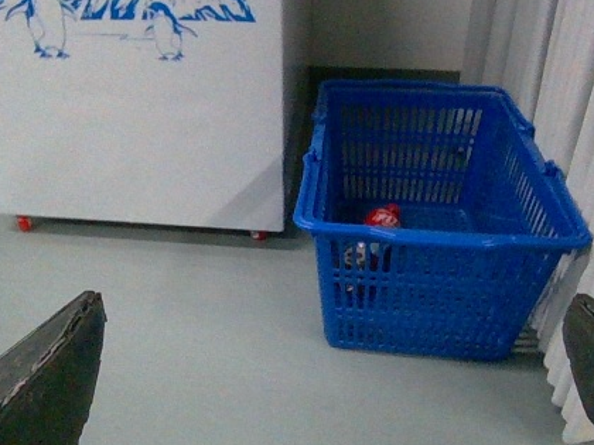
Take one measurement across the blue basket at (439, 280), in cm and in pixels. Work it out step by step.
Real size ≈ 33.7 cm
Edges: (295, 207), (590, 233)
Size in pixels = √((590 − 295)² + (233 − 207)²) = 296 px
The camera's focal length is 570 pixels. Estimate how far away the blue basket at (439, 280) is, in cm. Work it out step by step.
Depth = focal length × real size ÷ size in pixels = 570 × 33.7 ÷ 296 = 64.9 cm
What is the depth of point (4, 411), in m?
0.071
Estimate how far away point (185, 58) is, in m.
0.811
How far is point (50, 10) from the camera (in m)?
0.791
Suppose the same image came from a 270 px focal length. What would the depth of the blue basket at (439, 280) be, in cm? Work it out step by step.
Depth = focal length × real size ÷ size in pixels = 270 × 33.7 ÷ 296 = 30.7 cm
